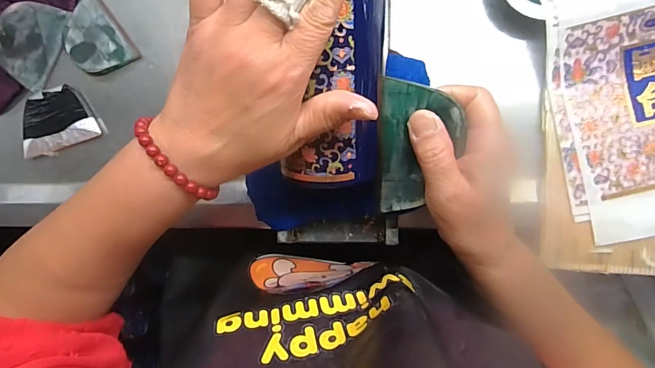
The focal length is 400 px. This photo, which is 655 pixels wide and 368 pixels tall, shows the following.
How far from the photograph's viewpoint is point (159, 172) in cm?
22.8

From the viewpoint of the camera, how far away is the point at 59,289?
260 mm

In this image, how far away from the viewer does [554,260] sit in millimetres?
347

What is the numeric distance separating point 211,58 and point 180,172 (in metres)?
0.07

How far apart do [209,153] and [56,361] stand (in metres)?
0.17

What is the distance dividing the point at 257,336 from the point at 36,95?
0.34 metres

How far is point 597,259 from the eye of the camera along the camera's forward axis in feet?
1.13

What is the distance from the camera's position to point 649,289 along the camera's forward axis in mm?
764

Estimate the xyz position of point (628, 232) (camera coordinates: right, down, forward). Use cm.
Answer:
(24.9, 4.0, 34.2)

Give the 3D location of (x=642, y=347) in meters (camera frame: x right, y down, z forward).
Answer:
(0.582, 0.302, 0.772)

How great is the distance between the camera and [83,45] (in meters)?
0.38

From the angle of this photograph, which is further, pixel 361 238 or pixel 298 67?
pixel 361 238

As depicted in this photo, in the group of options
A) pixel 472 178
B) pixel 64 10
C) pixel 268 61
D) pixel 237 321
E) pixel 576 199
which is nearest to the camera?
pixel 268 61

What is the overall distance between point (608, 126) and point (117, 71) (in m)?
0.45

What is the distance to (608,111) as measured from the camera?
34.1cm

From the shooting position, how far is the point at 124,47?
382 mm

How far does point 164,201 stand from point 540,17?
0.32 m

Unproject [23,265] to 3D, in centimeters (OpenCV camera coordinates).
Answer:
(-20.5, 5.5, 26.2)

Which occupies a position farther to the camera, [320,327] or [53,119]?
[53,119]

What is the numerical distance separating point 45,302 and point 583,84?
1.454ft

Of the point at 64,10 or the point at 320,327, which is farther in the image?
the point at 64,10

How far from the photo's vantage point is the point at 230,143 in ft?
0.74

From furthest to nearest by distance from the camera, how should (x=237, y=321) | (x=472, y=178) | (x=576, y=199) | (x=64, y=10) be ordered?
(x=64, y=10) > (x=576, y=199) > (x=237, y=321) > (x=472, y=178)
